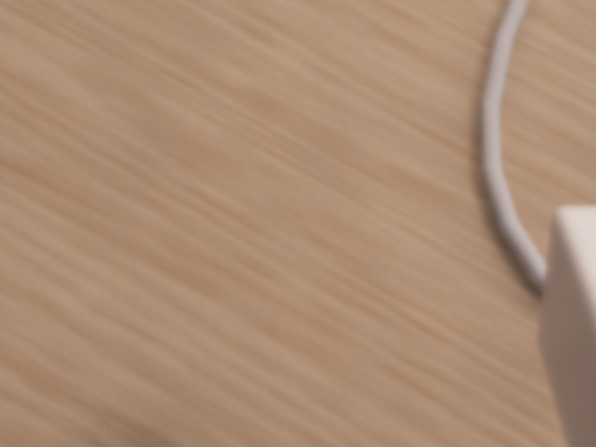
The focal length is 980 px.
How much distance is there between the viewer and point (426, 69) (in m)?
0.173

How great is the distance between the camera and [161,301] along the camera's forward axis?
0.168 metres

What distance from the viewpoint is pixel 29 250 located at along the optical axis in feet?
0.558

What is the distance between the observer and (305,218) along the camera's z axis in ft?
0.557

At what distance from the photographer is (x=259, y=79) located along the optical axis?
0.173 metres

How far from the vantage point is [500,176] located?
0.546 feet

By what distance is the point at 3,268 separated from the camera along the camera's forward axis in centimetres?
17.0
